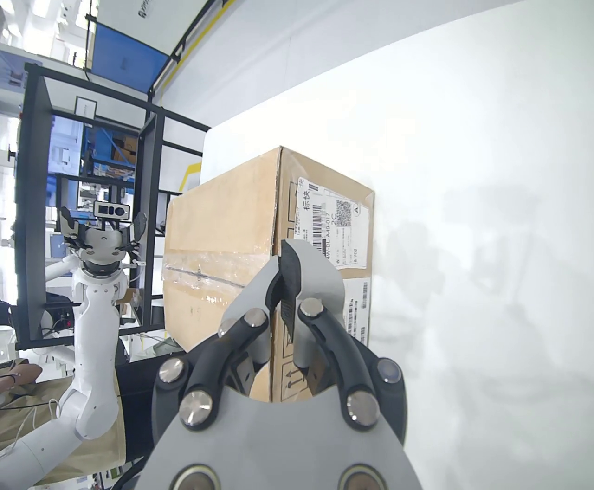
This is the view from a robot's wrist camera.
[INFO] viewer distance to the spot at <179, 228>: 33.8cm
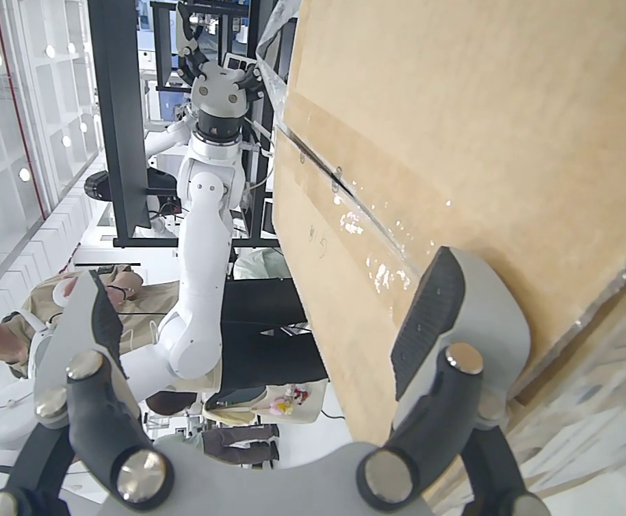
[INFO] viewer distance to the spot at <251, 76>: 39.9cm
